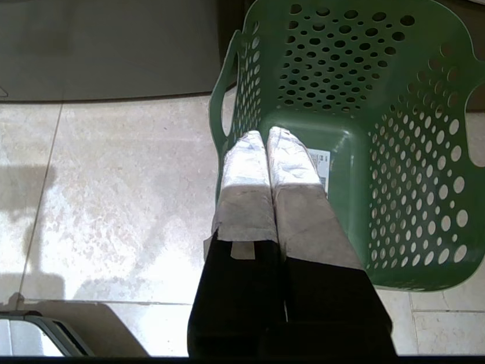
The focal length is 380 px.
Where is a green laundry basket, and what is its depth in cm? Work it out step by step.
Pixel: (355, 69)
Opposite edges: (328, 182), (458, 18)
Size in the image = √((458 − 328)² + (182 − 18)²) = 209 px
Actual size ≈ 34.6 cm
Depth = focal length × actual size / size in the image = 380 × 34.6 / 209 = 62.9 cm
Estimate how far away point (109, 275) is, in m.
0.644
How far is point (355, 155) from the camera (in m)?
0.725
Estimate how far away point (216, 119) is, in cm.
38.4
